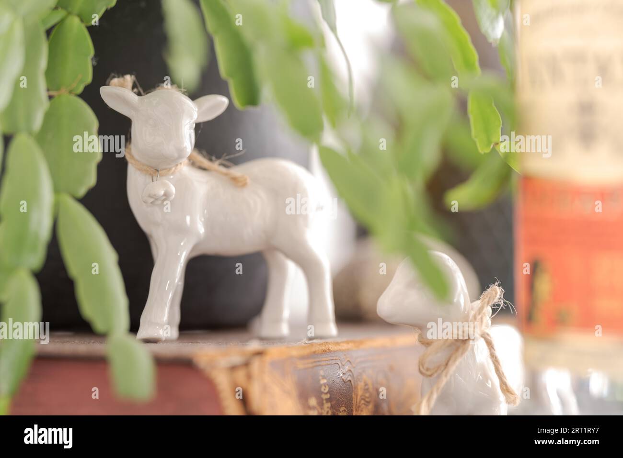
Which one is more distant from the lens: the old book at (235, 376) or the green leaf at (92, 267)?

old book

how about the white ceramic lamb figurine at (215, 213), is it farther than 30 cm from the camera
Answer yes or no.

yes

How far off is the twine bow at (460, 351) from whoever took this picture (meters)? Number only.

0.373

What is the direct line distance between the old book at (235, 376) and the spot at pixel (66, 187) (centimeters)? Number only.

9.0

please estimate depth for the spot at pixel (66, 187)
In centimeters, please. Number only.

30.8

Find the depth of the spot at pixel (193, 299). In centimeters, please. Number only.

44.2

